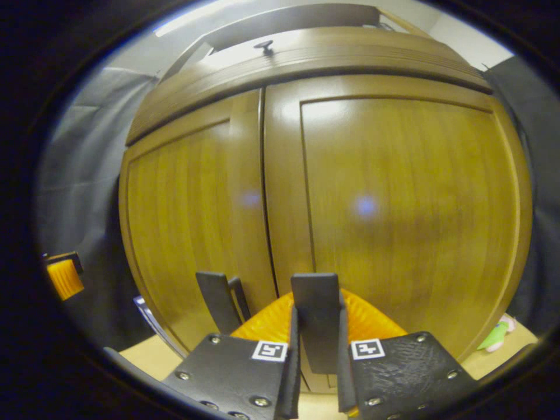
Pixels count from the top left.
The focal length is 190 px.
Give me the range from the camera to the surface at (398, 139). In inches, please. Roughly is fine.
4 inches from the camera.
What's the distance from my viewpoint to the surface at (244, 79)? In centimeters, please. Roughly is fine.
Close to 15 centimeters.
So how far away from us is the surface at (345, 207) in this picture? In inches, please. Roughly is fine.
Roughly 5 inches from the viewpoint.
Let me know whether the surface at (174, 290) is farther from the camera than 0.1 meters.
Yes.
